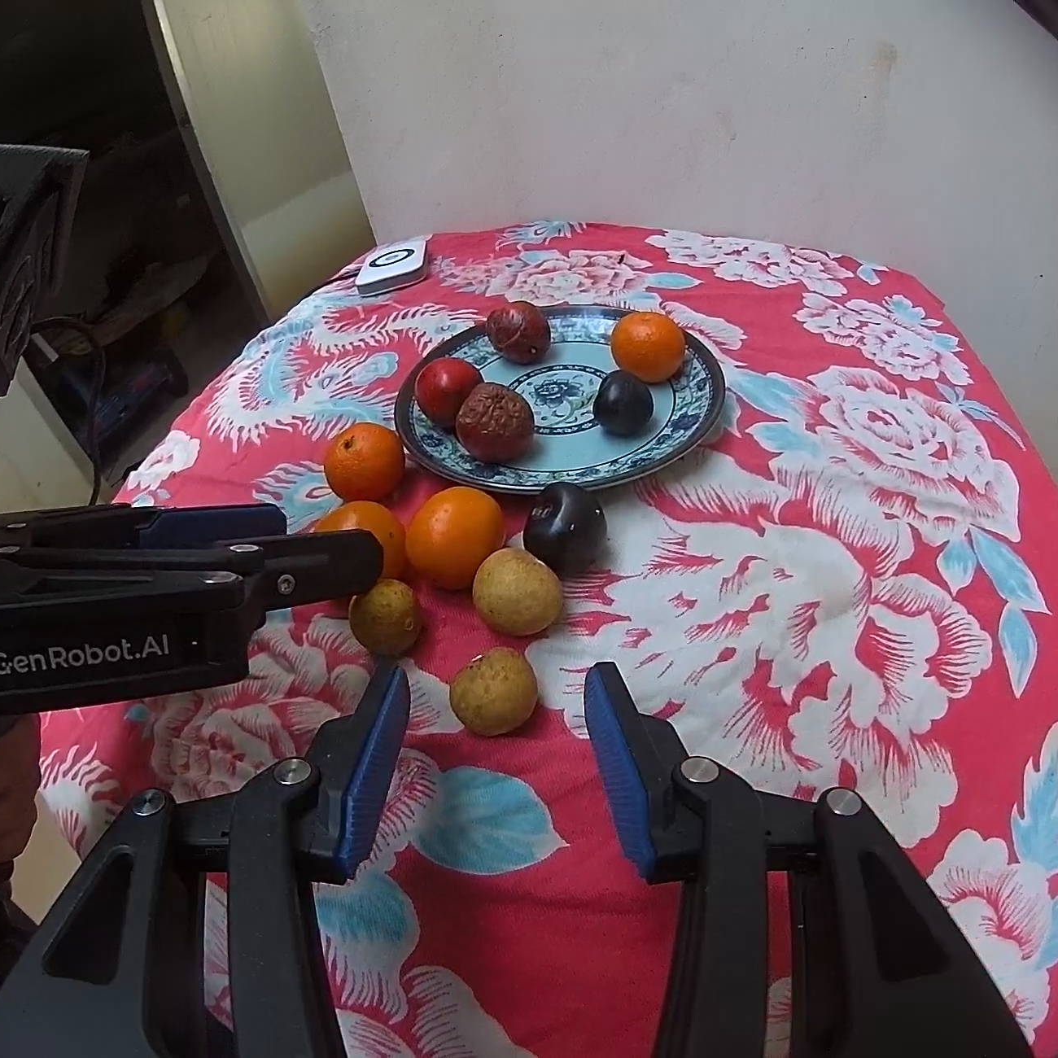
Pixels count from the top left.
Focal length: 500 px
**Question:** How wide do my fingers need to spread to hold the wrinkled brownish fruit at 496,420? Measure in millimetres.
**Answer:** Roughly 29 millimetres.

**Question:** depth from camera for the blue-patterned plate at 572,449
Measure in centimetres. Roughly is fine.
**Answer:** Roughly 20 centimetres.

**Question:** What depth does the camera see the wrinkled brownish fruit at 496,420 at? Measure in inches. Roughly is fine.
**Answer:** Roughly 7 inches.

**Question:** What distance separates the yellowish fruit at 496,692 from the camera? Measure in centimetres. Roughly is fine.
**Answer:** Roughly 12 centimetres.

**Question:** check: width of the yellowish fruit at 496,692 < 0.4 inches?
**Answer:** No.

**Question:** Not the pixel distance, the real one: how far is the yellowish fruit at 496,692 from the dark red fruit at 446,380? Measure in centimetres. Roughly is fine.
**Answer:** Roughly 13 centimetres.

